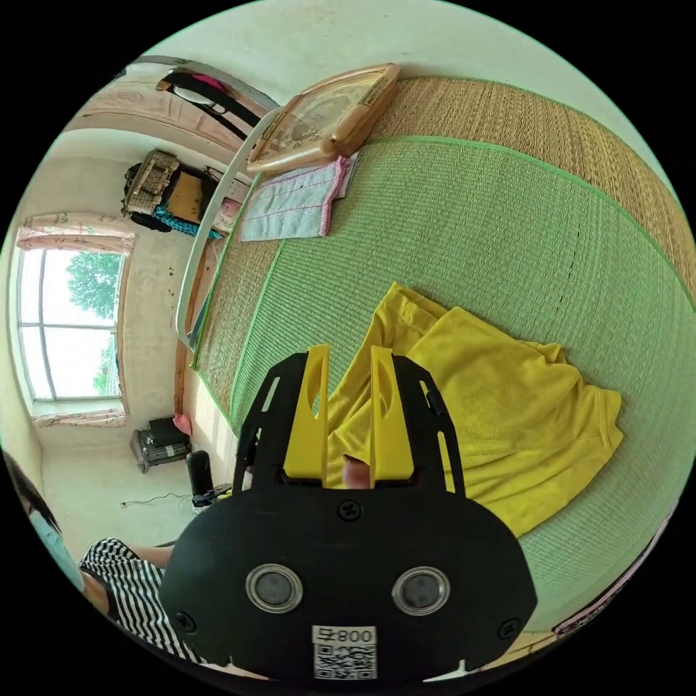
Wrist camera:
Question: Is the surface at [217, 195] less than 30 cm away from where the picture was taken?
Options: No | Yes
Answer: No

Question: Which of the surface at [453, 328] and the surface at [271, 310] is at the greater distance from the camera?
Options: the surface at [271, 310] | the surface at [453, 328]
Answer: the surface at [271, 310]

Question: How far into the scene is the surface at [421, 502], counting from the camera?
Options: 5 cm | 2 cm | 1 cm | 3 cm
Answer: 5 cm

